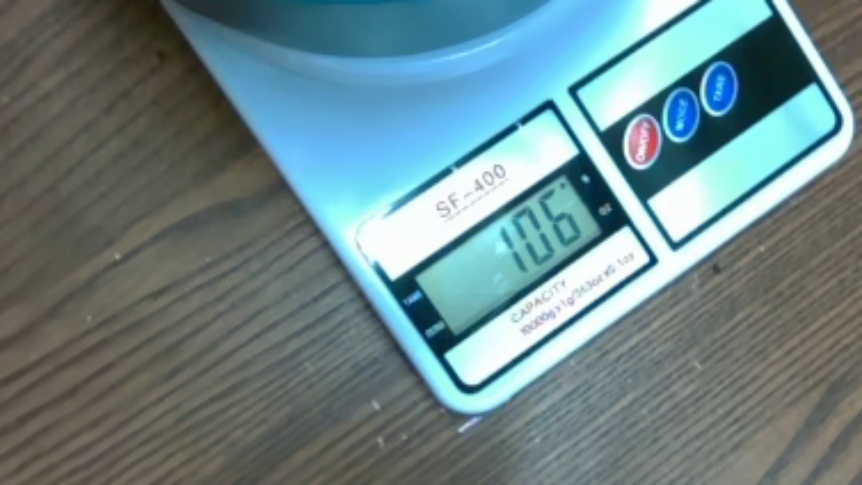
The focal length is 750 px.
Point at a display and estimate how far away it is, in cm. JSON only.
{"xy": [529, 239], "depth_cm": 20.9}
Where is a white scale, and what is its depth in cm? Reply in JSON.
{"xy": [529, 168], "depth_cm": 20.9}
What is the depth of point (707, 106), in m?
0.217
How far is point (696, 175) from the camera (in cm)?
21.7
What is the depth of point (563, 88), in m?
0.211
